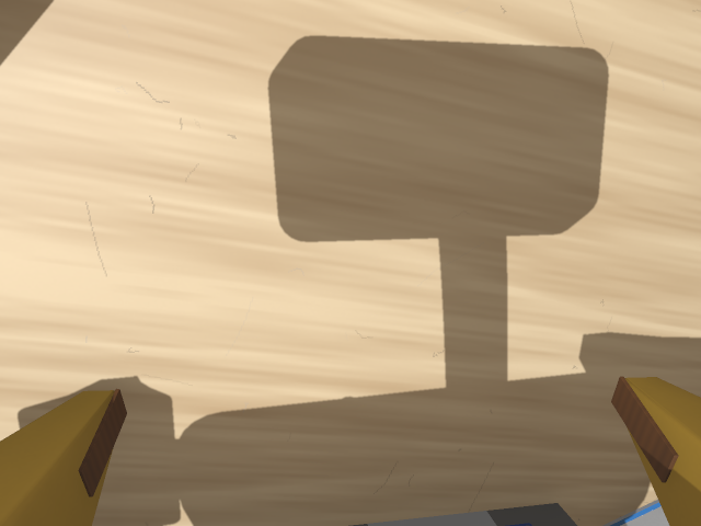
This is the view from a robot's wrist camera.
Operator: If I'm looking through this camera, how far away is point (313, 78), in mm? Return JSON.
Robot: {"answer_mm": 110}
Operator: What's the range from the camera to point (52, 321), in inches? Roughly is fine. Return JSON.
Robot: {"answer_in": 4}
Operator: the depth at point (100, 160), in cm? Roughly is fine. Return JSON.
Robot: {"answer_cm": 10}
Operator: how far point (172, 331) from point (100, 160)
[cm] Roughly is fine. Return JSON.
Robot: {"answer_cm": 4}
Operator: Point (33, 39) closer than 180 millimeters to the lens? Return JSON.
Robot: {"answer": true}
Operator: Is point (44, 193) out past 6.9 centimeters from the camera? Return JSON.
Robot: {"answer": true}
